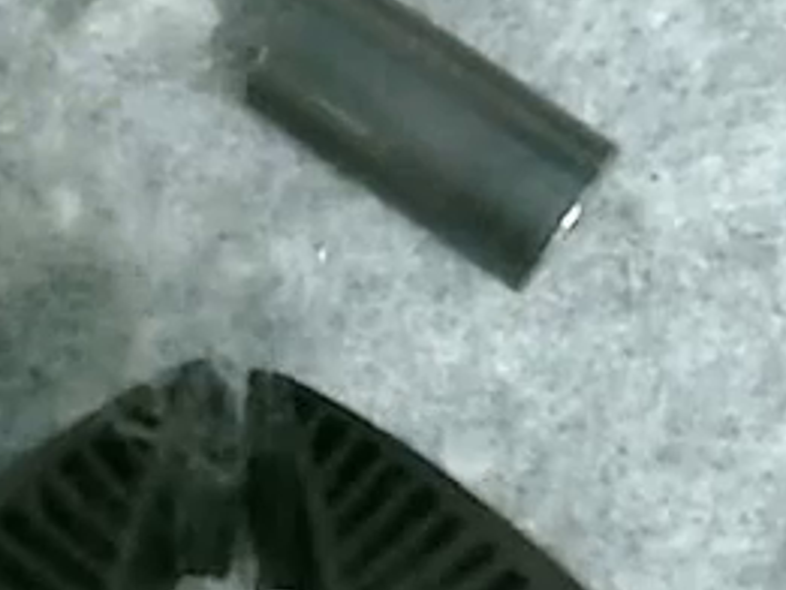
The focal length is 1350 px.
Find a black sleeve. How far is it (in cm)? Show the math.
Position in the image: (417, 118)
Opposite edges: (362, 180), (457, 37)
Apparent span = sqrt((457 - 362)**2 + (180 - 37)**2) = 172 px
Physical span ~ 1.7 cm
Distance = focal length * physical span / apparent span = 1350 * 1.7 / 172 = 13.3 cm
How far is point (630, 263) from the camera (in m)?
0.141
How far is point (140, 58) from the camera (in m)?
0.147
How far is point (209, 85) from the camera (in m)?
0.146
